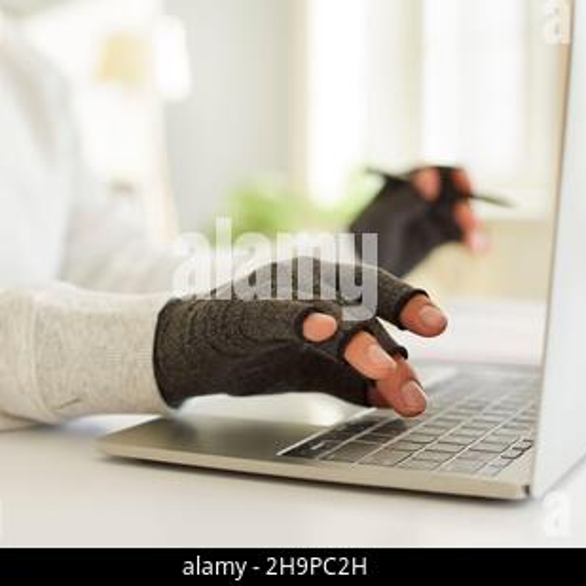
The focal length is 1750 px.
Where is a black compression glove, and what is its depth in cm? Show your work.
Location: (274, 334)
Opposite edges: (154, 361), (423, 293)
Size in the image = sqrt((423 - 154)^2 + (361 - 293)^2) = 277 px
Physical size ≈ 15.1 cm
Distance = focal length * physical size / size in the image = 1750 * 15.1 / 277 = 95.4 cm
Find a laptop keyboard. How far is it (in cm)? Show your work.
Location: (442, 431)
Opposite edges: (281, 454), (537, 410)
Size in the image = sqrt((537 - 281)^2 + (454 - 410)^2) = 260 px
Physical size ≈ 14.4 cm
Distance = focal length * physical size / size in the image = 1750 * 14.4 / 260 = 96.9 cm
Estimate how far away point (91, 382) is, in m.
0.999
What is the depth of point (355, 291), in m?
0.952
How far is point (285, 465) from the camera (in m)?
0.903
